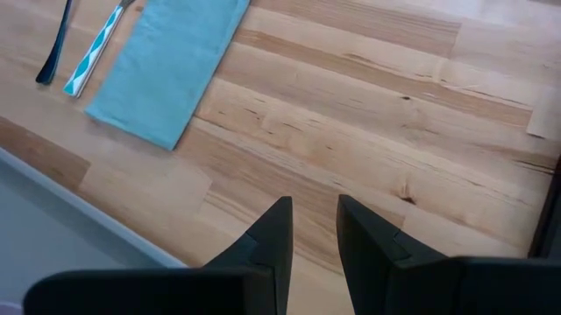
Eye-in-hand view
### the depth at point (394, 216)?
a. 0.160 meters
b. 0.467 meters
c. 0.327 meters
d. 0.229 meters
d. 0.229 meters

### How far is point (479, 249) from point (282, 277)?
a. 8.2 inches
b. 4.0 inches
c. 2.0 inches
a. 8.2 inches

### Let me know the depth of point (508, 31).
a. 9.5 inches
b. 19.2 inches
a. 9.5 inches

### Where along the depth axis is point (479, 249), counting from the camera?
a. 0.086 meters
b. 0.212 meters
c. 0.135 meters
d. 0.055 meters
b. 0.212 meters

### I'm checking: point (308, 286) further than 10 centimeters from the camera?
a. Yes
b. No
a. Yes

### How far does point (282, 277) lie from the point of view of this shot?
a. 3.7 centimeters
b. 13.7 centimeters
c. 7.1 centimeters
c. 7.1 centimeters

